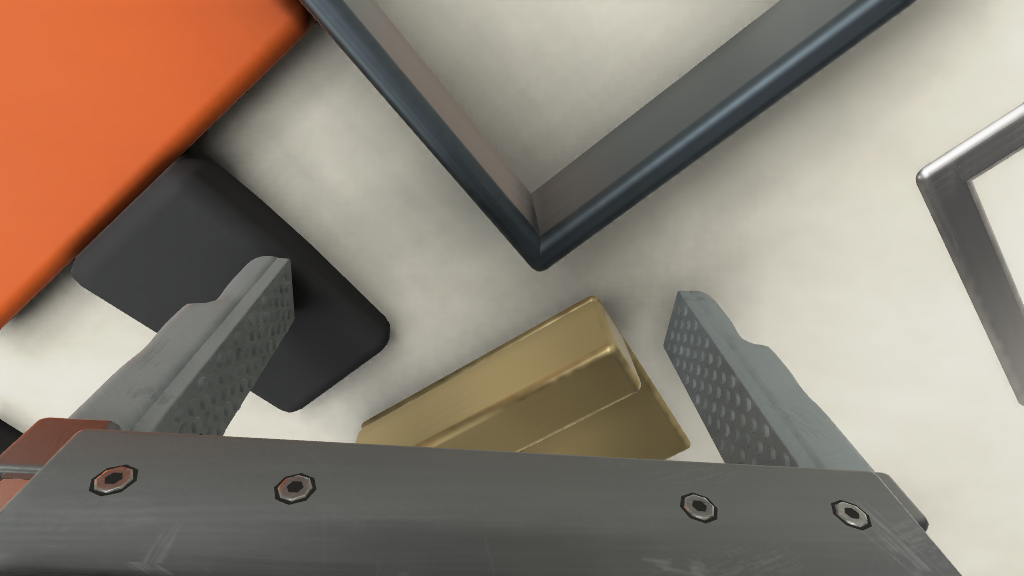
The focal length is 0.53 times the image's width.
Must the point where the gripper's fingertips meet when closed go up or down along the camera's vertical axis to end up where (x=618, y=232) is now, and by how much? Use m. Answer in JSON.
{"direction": "up", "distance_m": 0.022}

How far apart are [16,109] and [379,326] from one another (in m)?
0.104

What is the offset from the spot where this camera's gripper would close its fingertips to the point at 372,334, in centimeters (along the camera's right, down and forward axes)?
(-3.7, 1.0, 1.2)

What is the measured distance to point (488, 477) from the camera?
7.2 centimetres

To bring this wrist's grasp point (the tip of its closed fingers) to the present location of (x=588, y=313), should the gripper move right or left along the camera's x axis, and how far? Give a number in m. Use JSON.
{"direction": "right", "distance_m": 0.031}

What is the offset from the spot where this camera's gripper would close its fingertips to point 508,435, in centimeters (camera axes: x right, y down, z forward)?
(0.6, 4.0, 0.4)

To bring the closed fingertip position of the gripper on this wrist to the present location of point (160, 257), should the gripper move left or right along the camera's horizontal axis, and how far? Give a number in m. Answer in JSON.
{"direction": "left", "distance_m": 0.088}

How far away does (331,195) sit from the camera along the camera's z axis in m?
0.165

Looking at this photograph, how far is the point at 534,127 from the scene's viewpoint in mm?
158

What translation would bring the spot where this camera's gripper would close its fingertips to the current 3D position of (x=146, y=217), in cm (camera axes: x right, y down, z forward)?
(-8.8, -2.3, -2.0)

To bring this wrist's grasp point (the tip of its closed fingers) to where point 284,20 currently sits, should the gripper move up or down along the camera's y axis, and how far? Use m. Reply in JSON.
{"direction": "up", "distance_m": 0.068}

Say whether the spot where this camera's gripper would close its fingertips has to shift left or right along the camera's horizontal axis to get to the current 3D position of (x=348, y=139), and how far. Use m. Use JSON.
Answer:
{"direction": "left", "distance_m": 0.039}

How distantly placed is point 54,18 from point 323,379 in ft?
0.376

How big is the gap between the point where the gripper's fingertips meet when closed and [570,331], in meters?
0.028

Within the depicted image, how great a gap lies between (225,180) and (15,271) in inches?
2.56

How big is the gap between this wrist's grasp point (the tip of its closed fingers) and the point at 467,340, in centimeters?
3.0

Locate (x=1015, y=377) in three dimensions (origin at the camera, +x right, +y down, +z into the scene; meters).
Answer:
(0.184, 0.033, 0.203)

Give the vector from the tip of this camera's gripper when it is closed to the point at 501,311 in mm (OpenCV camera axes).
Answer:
(4, 3, 21)

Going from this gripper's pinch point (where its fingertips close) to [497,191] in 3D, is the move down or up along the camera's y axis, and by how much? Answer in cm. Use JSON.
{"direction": "up", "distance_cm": 2.7}

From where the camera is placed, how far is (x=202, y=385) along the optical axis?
106 mm
